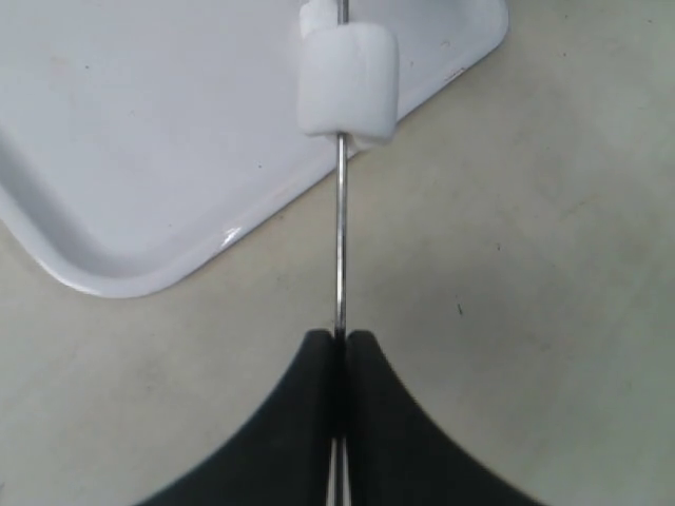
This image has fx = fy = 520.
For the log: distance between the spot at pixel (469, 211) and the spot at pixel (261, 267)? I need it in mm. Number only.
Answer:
105
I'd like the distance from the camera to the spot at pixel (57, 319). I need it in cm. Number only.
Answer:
17
